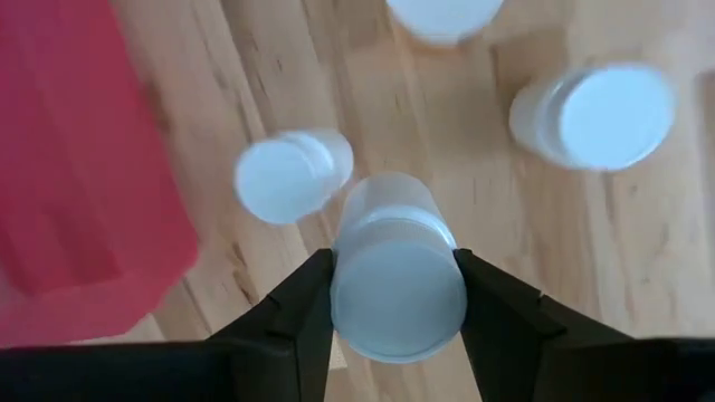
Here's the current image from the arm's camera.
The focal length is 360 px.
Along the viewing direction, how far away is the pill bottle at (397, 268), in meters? around 0.088 meters
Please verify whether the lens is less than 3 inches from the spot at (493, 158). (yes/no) no
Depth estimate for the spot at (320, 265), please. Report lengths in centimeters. around 9.3 centimeters
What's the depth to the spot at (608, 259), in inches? around 8.1 inches
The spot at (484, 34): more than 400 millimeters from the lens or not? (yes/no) no
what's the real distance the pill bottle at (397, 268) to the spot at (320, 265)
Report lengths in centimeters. around 2.0 centimeters
